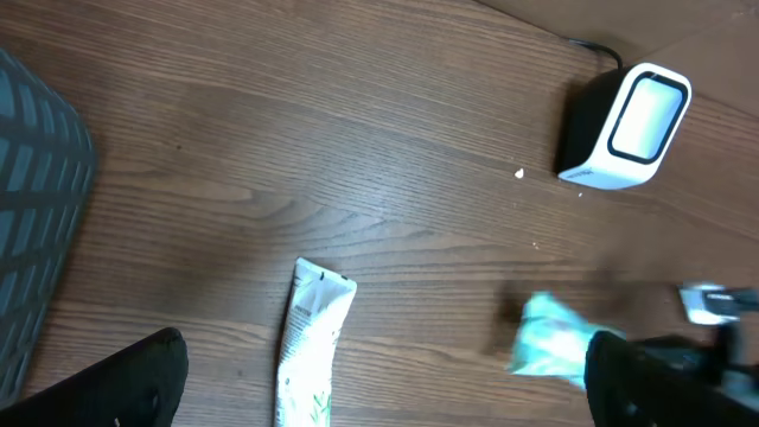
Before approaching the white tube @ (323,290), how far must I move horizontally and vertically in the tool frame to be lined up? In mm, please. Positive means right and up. -51, -134
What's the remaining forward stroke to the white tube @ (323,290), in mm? 202
